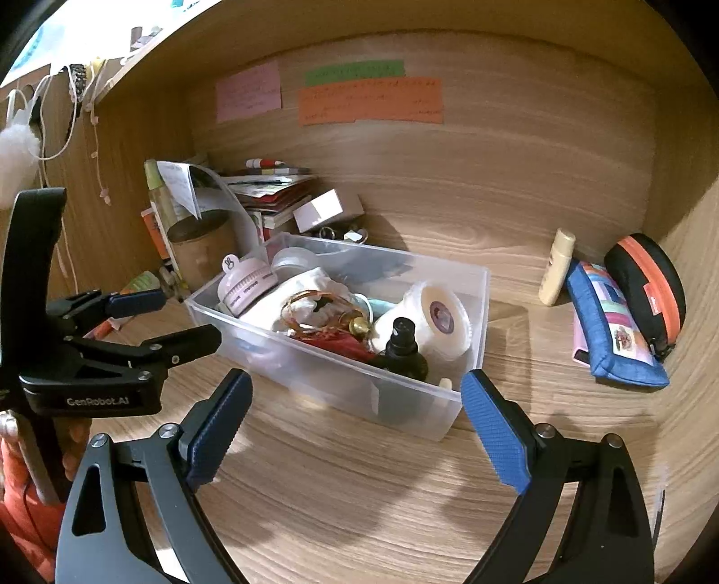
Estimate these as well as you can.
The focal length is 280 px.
Depth check: is point [377, 130] in front of point [375, 459] from the camera's point of view? (yes/no) -> no
Nearer to camera: point [577, 362], or point [199, 285]? -> point [577, 362]
Depth estimate for point [207, 207], please. -> 35.2 centimetres
what is distance of point [459, 248] to the camera -> 37.3 centimetres
What's the camera depth reading for point [165, 145]? -> 36.4 centimetres
Give an estimate of the distance between point [207, 207] and point [165, 145]. -> 20.1 centimetres
